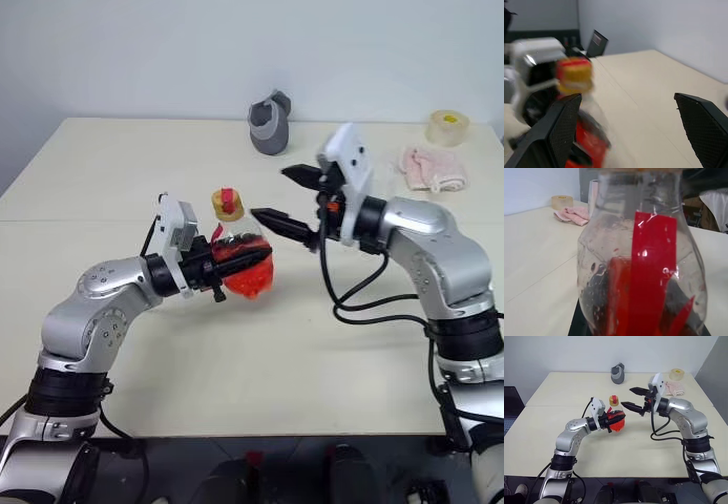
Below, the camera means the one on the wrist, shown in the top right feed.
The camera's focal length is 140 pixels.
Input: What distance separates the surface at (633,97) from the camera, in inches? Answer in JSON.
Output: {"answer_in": 17.3}
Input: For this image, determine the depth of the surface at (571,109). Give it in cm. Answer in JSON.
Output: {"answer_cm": 8.2}
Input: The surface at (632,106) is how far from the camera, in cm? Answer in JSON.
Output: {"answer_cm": 40.5}
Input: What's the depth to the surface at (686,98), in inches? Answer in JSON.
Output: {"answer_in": 3.4}
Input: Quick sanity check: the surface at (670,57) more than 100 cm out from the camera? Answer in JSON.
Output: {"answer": false}
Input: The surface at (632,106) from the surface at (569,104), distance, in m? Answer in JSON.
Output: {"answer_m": 0.339}
